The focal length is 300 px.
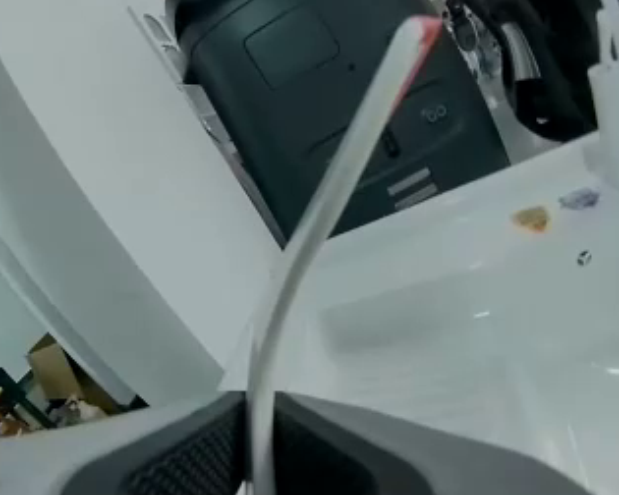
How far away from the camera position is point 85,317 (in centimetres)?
28.7

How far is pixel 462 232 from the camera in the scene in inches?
11.99

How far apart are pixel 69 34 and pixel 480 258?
479 millimetres

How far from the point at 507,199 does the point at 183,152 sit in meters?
0.376

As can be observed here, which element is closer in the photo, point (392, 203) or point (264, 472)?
point (264, 472)

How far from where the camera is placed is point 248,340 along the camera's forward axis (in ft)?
1.006

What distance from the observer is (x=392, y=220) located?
36.6 centimetres

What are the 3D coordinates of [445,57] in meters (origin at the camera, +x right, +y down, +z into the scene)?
(0.290, -0.382, 0.536)

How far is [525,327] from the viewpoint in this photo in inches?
8.67

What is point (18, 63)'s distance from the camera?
15.4 cm

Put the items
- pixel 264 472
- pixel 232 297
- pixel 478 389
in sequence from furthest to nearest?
pixel 232 297
pixel 478 389
pixel 264 472

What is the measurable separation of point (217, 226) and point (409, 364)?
0.255 metres

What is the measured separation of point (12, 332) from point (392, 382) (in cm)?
389.9

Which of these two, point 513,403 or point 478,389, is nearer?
point 513,403

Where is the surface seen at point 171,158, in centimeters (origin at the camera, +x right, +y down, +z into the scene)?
(-15.5, -10.3, 30.5)

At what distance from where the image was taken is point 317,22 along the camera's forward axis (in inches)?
19.04

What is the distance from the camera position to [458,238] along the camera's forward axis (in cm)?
30.2
